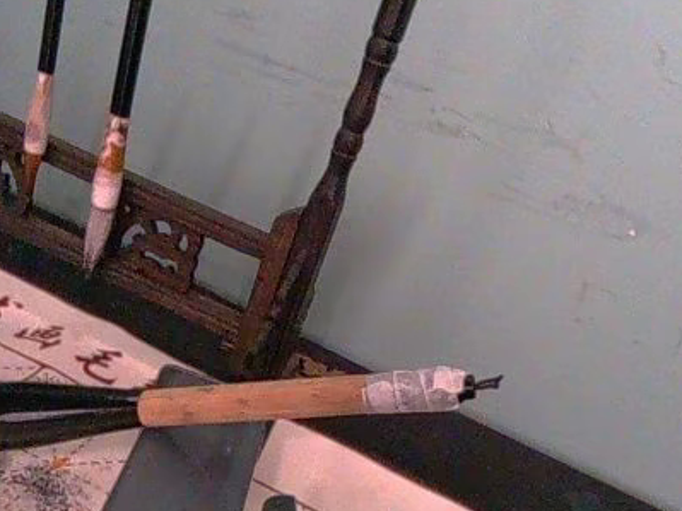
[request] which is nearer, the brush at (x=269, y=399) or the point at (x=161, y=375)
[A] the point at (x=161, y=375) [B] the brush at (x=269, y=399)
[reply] B
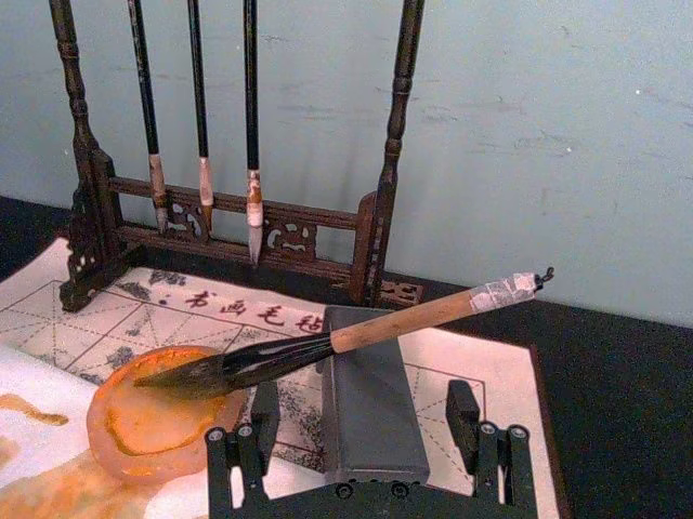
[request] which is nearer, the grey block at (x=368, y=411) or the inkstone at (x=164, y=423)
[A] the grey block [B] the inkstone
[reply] A
